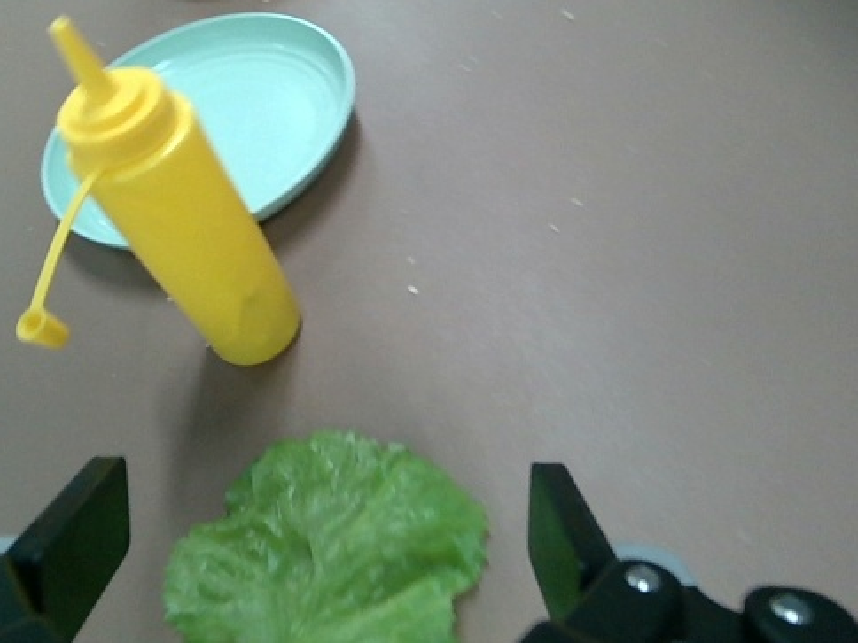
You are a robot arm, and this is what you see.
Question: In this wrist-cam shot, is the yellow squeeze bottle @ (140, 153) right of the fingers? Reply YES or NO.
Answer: NO

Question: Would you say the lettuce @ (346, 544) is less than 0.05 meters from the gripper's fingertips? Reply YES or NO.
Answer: NO

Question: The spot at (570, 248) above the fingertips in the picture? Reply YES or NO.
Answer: YES

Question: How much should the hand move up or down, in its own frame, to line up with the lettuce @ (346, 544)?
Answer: 0.07 meters down

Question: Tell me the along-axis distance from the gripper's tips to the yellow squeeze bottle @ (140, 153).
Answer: 0.07 meters

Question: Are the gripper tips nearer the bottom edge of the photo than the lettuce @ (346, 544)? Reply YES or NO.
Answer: NO

